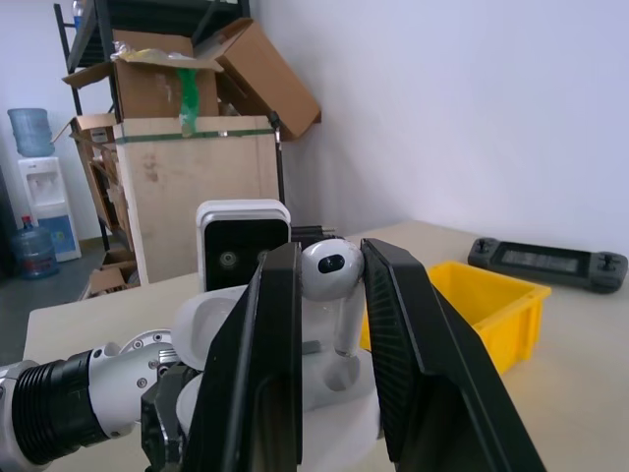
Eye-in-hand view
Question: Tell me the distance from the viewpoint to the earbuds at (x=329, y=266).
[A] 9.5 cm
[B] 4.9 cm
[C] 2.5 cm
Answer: [A]

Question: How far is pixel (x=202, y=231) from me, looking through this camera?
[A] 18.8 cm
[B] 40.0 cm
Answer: [A]

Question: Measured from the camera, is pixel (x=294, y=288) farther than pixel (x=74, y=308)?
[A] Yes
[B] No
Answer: [B]

